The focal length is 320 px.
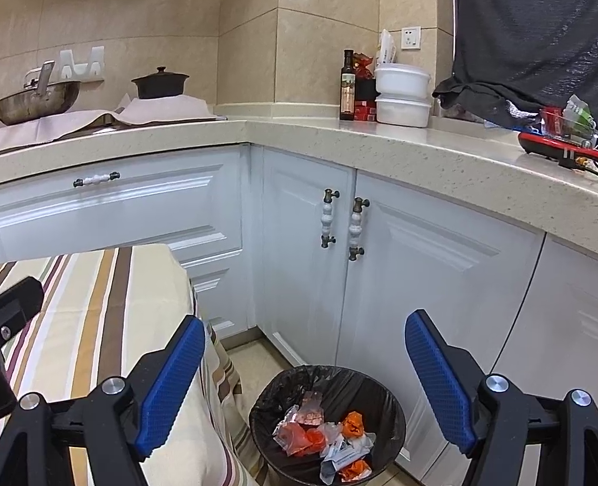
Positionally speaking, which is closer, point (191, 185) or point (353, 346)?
point (353, 346)

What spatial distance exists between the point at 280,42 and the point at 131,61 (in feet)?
2.084

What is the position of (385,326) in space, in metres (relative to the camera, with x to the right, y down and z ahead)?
(0.162, 0.158, 0.583)

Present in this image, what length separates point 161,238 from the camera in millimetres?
803

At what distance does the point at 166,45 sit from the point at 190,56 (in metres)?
0.121

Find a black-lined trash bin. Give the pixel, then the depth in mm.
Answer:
(326, 430), 528 mm

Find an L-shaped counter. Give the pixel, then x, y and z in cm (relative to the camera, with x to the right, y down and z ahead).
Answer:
[405,145], at (14.8, -13.7, 42.1)

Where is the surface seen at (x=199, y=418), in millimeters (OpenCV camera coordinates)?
(-96, 170, 268)

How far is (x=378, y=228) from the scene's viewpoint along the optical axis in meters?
0.545

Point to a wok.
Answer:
(36, 98)

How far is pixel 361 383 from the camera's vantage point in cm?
59.1

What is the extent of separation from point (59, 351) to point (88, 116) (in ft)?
1.964

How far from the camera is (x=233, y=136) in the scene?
2.619ft

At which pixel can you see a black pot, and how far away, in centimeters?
[159, 82], 85.6 centimeters

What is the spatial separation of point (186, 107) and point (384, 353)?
834 mm

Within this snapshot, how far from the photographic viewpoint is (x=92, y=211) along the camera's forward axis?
666 millimetres

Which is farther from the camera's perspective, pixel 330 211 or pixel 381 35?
pixel 381 35

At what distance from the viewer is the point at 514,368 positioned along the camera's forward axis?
365 mm

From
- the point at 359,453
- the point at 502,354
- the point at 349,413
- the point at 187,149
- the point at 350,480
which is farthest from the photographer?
the point at 187,149

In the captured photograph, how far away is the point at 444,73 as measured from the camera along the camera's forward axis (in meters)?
0.916

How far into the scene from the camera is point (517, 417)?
0.059 m
